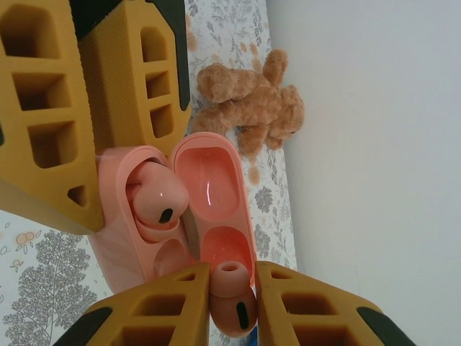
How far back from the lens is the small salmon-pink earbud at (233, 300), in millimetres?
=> 84 mm
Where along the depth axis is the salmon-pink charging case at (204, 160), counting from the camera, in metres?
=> 0.089 m
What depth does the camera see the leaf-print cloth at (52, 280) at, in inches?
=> 12.6 in
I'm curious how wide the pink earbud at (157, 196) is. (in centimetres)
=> 1.6 cm
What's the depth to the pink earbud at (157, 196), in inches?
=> 3.0 in
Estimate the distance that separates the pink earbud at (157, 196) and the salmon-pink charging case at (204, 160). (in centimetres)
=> 2.0 cm
